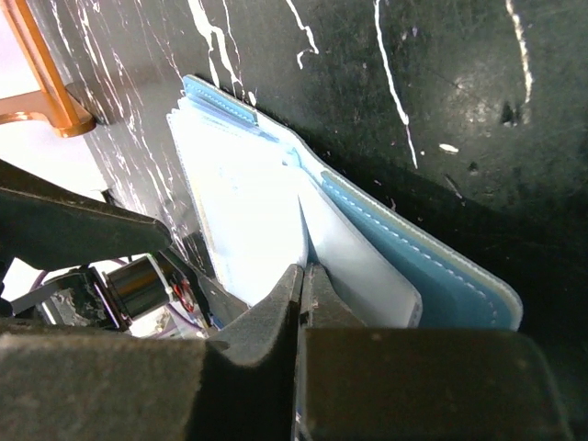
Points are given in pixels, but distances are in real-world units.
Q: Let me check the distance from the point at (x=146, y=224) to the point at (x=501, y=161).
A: around 5.8 inches
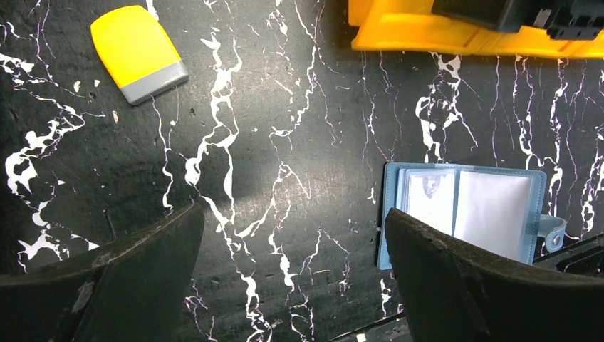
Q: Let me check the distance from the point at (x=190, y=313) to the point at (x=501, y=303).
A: around 9.4 inches
